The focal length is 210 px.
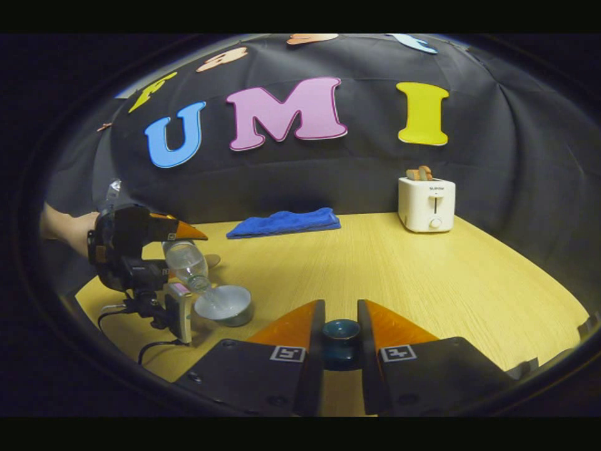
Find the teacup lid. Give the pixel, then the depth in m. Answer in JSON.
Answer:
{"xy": [340, 331], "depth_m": 0.098}

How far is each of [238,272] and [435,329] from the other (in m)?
0.40

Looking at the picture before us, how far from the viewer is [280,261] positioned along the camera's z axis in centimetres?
45.9

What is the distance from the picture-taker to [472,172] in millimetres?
482

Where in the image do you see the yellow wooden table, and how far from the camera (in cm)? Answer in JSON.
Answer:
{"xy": [438, 282], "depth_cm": 26.5}

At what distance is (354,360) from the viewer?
0.08 metres

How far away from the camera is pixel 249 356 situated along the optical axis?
0.06 m

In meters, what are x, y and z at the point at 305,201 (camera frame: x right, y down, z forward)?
(0.017, -0.097, 0.703)

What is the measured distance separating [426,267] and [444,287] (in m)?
0.07

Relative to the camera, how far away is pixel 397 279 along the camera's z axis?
1.014ft

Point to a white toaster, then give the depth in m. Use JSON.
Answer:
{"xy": [426, 204], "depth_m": 0.411}

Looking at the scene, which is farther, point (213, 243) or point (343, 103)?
point (213, 243)

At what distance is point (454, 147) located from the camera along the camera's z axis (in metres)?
0.47

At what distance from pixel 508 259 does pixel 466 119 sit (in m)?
0.54

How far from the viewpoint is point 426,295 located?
9.69 inches

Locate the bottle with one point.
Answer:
(188,266)

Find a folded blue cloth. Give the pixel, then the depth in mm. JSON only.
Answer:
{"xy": [283, 222], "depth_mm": 674}

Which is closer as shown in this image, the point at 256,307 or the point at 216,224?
the point at 256,307

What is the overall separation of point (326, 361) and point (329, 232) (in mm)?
505

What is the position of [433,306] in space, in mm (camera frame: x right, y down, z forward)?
(186, 135, 219)

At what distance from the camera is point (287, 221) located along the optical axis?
0.68 metres

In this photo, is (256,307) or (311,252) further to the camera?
(311,252)
